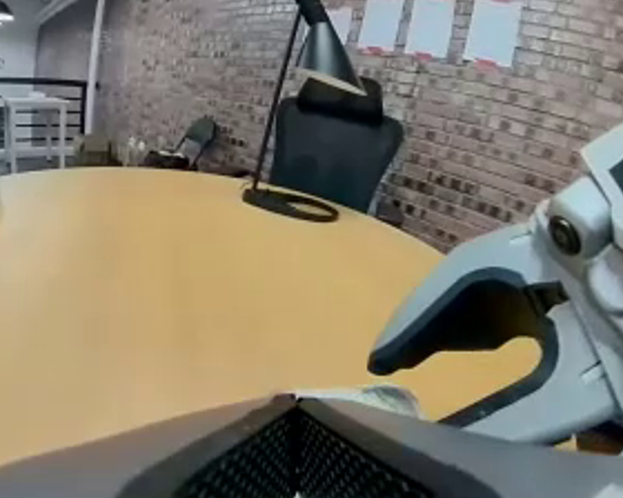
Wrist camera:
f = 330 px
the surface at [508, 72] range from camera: 123.6 cm
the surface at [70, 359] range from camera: 22.0 cm
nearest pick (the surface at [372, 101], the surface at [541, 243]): The surface at [541, 243]
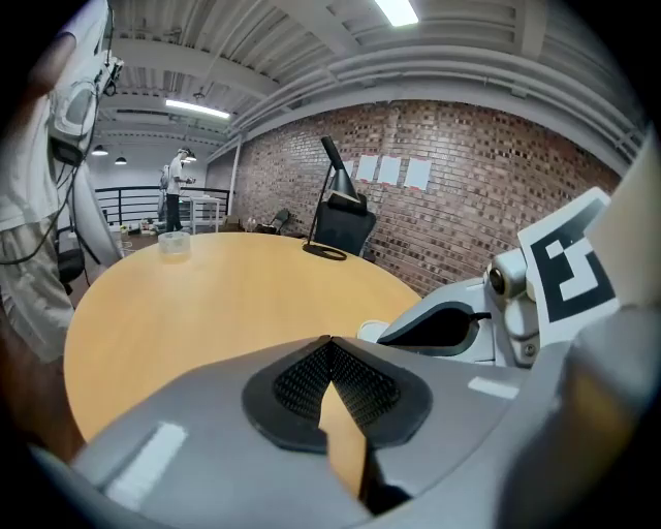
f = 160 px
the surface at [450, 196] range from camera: 112.9 cm
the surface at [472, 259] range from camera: 108.3 cm
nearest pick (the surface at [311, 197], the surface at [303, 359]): The surface at [303, 359]
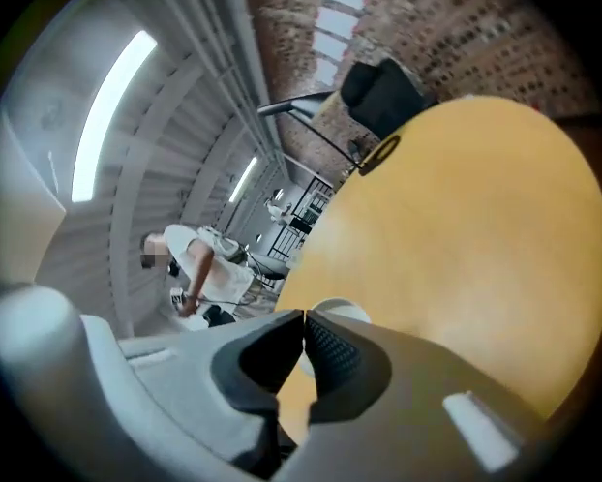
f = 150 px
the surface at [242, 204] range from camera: 471.8 cm
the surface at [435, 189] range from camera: 17.1 cm
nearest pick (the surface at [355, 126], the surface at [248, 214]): The surface at [355, 126]
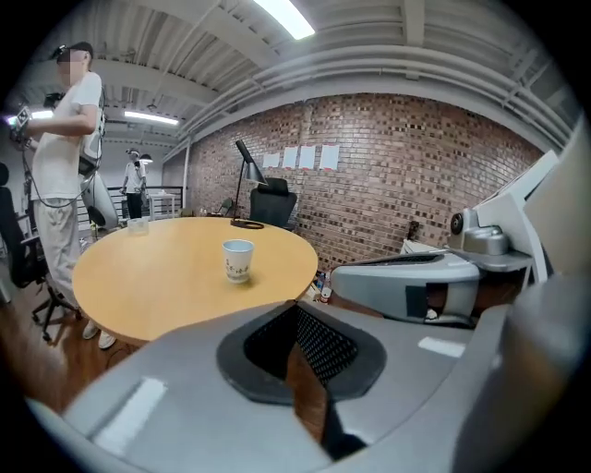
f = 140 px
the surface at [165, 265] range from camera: 30.3 cm
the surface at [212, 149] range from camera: 281.6 cm
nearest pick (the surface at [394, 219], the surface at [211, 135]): The surface at [394, 219]
